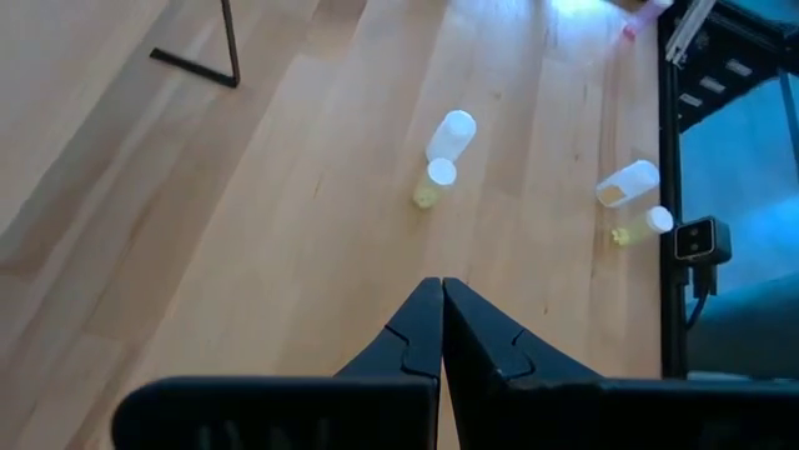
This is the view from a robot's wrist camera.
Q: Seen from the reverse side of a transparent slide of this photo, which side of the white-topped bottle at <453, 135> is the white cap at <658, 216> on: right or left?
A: left
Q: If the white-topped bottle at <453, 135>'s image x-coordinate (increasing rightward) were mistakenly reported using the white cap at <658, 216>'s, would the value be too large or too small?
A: too large
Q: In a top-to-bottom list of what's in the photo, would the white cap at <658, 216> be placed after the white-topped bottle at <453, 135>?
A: yes
